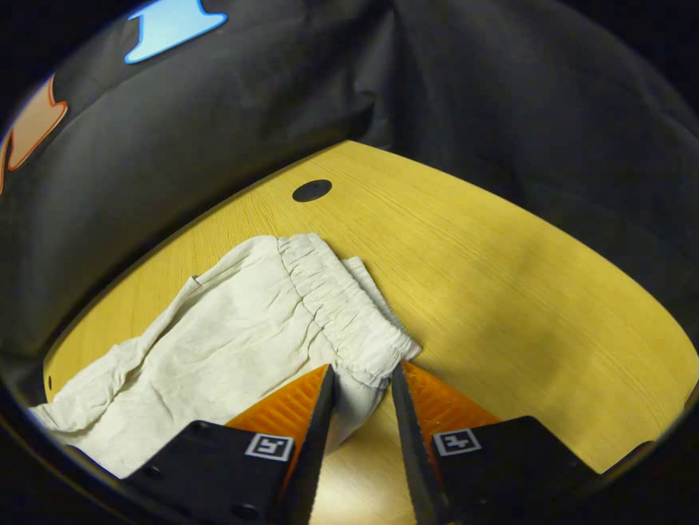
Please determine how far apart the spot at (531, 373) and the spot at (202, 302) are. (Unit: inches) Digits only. 10.5
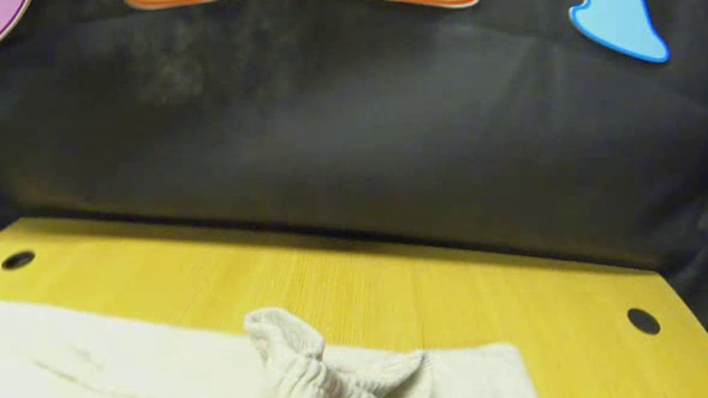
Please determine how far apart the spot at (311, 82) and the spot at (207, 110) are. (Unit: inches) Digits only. 4.8
